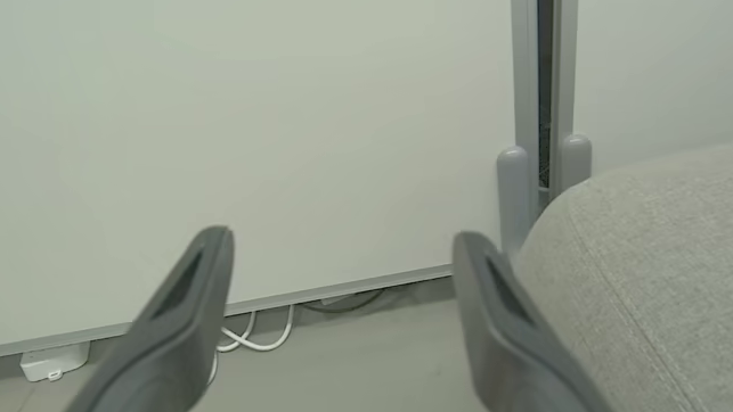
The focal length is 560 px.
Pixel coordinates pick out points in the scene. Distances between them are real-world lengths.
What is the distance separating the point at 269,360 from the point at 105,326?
244 millimetres

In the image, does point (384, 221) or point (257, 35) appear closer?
point (257, 35)

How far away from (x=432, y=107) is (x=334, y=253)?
23.8 cm

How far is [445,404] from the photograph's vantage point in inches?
26.81

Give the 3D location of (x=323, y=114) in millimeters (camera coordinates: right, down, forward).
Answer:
(-53, -110, 671)

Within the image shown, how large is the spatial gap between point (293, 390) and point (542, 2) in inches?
22.49

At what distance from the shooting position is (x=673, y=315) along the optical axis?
288 mm

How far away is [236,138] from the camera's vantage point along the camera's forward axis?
0.675 meters

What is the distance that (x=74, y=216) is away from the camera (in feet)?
2.313

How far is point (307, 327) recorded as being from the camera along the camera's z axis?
84.2cm

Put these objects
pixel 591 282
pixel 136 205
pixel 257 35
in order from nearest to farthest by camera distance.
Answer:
pixel 591 282 < pixel 257 35 < pixel 136 205

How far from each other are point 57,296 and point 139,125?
0.970 ft

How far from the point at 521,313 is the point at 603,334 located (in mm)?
256

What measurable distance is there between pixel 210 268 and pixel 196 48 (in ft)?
1.916

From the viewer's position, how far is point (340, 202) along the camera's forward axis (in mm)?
729

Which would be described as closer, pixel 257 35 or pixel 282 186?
pixel 257 35

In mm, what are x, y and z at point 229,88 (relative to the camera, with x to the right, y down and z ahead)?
(-160, -137, 645)

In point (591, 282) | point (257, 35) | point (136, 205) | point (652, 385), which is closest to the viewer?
point (652, 385)

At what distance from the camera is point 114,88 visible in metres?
0.633

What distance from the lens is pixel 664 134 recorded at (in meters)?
0.726

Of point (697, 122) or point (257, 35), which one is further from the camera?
point (697, 122)

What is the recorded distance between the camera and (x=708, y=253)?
309 millimetres

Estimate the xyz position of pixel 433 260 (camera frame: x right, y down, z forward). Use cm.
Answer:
(9.3, 7.6, 78.6)
